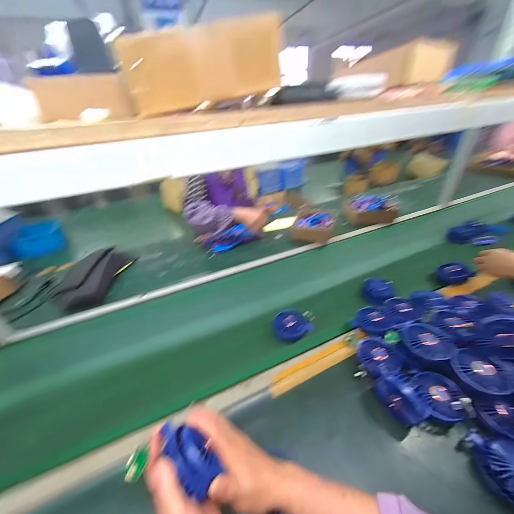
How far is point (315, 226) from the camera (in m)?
1.030
